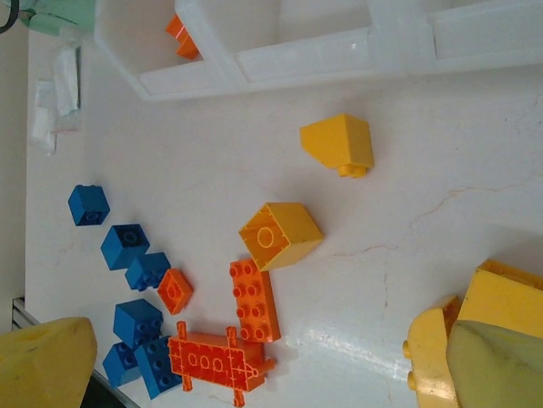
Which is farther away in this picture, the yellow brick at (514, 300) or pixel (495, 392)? the yellow brick at (514, 300)
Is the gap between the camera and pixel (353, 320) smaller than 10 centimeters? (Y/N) N
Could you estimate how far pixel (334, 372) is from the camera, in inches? 9.5 inches
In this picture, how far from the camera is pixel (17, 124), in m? 0.645 meters
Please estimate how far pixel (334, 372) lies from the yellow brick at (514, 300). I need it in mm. 131 millimeters
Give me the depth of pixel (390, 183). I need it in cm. 21.6 centimeters
